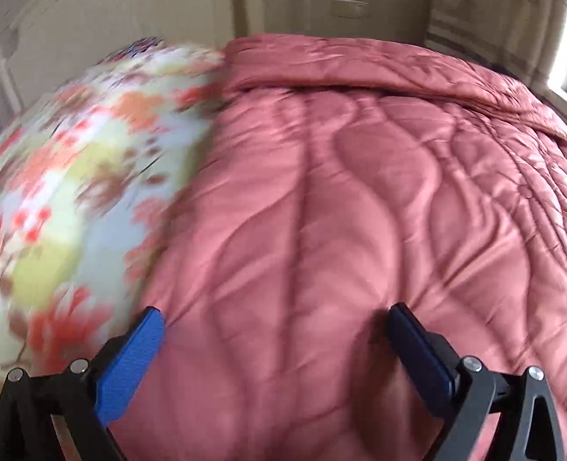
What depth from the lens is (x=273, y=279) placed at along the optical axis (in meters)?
0.12

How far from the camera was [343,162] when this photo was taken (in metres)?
0.17

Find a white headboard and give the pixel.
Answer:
[123, 12]

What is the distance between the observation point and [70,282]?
13.7 centimetres

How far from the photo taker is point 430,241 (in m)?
0.13

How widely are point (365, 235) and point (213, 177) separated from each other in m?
0.09

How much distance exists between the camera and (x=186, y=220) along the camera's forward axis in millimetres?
140

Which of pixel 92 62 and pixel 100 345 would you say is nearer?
pixel 100 345

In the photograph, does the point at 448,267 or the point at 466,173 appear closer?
the point at 448,267

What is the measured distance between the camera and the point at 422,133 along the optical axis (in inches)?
7.92

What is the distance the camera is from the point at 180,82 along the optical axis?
1.018ft

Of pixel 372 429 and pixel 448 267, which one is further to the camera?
pixel 448 267

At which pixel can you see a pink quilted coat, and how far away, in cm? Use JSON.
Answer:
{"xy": [353, 191], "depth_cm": 15.4}

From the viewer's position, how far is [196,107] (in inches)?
10.84

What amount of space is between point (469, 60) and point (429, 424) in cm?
104.7

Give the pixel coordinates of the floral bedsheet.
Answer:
(40, 191)

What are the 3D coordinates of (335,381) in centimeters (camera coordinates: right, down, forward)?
(2.0, 5.8, 9.1)

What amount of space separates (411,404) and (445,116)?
26.0 cm

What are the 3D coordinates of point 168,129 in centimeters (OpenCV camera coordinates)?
(-11.8, -10.5, 24.7)

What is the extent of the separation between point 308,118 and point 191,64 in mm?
276
